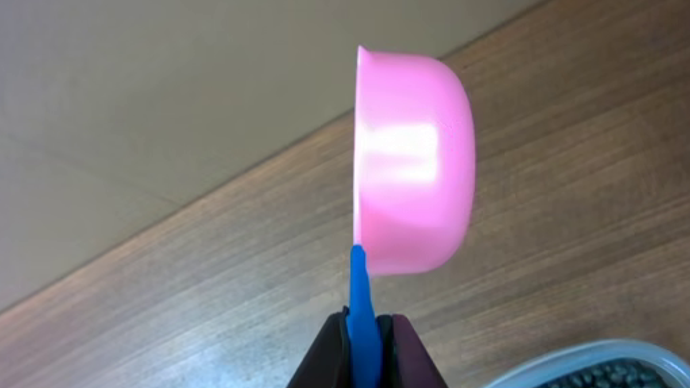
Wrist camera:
measured depth of the spot at pixel x=165, y=139 (millimeters) ... 422
the spot at pixel x=678, y=241 depth estimate (millimeters) ... 316
the spot at pixel x=68, y=76 distance from viewpoint (millimeters) ... 327
depth to the spot at pixel x=562, y=207 (millimeters) ... 358
camera-to-spot at pixel x=153, y=326 distance (millimeters) ... 498
